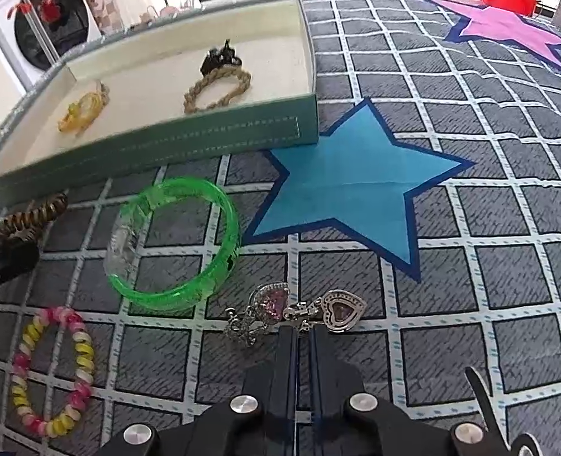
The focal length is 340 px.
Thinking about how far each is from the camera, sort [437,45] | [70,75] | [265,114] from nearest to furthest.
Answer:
[265,114], [437,45], [70,75]

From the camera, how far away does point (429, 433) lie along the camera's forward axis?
0.059 meters

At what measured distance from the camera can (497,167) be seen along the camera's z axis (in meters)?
0.173

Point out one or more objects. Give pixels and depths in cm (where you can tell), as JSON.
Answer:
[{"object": "pink star", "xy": [509, 31], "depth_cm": 28.2}, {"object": "blue star", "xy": [359, 182], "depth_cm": 18.1}, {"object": "pink-yellow spiral bracelet", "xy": [54, 366]}, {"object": "silver heart-pendant jewelry", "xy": [303, 310], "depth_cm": 14.2}]

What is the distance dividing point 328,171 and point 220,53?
15.6cm

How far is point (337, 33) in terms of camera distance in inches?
11.56

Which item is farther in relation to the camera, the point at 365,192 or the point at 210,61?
the point at 210,61

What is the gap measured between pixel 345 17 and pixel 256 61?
5.04 inches

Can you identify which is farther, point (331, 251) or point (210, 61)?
point (210, 61)

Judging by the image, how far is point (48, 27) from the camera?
1131 mm

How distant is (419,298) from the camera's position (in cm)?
13.9

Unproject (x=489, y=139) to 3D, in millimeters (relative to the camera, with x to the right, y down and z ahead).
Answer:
(133, -59, 186)

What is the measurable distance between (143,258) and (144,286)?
0.67 inches

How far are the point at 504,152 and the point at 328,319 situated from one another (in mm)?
154

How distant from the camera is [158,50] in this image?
1.059ft

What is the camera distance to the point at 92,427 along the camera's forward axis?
125 mm

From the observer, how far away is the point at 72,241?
7.56 inches

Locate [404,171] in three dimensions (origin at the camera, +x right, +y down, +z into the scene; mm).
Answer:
(69, -32, 181)
